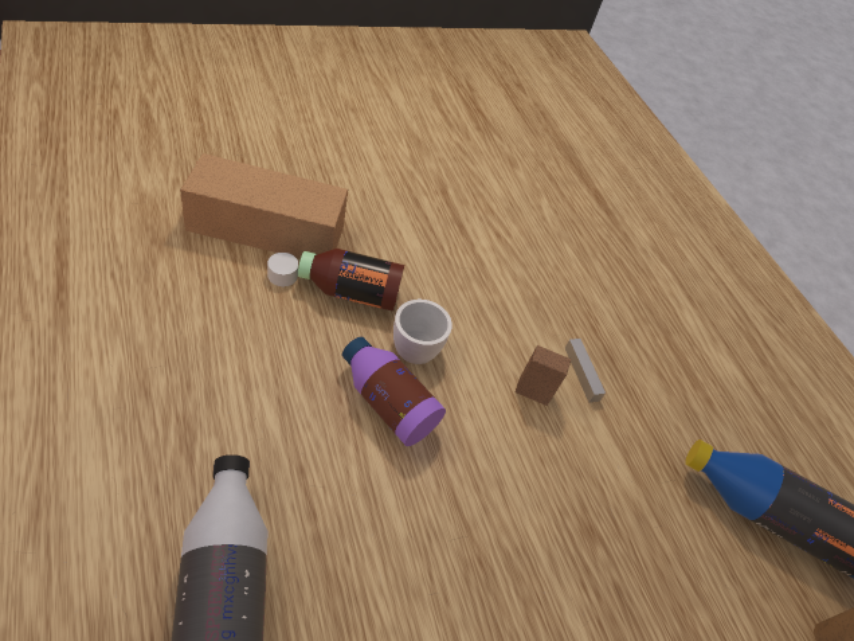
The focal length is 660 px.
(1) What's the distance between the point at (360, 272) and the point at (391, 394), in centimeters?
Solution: About 15 cm
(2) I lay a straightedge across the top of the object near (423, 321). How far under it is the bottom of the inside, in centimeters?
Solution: About 4 cm
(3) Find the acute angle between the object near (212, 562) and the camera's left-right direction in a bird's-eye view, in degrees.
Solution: About 84 deg
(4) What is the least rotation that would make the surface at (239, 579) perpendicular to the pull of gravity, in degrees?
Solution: About 26 deg
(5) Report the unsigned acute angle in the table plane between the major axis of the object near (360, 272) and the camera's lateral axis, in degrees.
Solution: About 9 deg
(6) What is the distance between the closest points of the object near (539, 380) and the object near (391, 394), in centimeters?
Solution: About 10 cm
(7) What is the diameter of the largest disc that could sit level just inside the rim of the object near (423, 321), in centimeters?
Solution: About 5 cm
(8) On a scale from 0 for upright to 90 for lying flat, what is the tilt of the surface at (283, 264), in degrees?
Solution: About 90 deg
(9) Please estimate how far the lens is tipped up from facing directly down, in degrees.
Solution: About 40 deg
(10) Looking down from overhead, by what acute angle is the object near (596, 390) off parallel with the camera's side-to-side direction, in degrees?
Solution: About 76 deg
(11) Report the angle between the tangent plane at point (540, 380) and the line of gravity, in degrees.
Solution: About 0 deg
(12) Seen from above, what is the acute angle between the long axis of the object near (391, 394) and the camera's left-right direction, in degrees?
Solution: About 48 deg
